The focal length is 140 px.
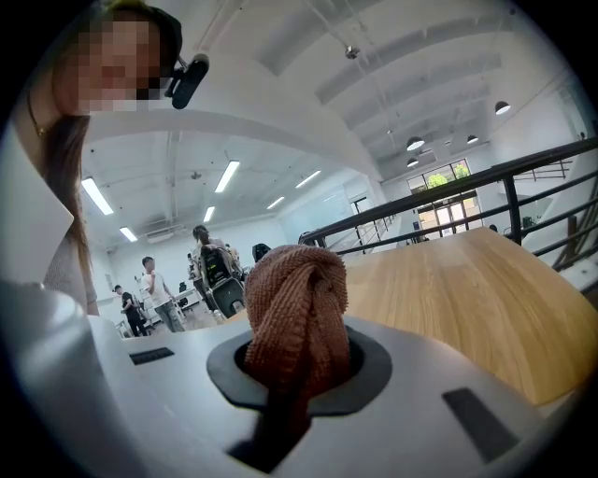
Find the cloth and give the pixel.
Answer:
(300,309)

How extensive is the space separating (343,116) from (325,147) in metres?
2.36

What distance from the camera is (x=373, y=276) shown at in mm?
592

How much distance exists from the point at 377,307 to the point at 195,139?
3.85 metres

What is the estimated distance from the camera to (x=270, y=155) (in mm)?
3956

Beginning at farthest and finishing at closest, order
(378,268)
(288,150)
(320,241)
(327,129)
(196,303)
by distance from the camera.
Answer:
(196,303) > (288,150) > (327,129) > (320,241) > (378,268)

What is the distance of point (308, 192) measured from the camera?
6187 millimetres

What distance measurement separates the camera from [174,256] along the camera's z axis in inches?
190.29

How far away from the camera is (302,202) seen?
628.0cm

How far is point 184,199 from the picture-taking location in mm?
3929

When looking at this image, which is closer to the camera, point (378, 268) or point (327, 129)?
point (378, 268)

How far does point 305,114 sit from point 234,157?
246.1cm

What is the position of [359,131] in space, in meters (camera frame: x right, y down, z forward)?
(1.873, -3.652, 3.818)

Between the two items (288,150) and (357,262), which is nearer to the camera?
(357,262)

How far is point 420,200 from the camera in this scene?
665mm

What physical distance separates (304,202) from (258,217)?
92.07 inches

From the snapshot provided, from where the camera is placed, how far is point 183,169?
2751mm

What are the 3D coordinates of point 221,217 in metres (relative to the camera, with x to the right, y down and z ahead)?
(-3.748, -1.107, 5.987)
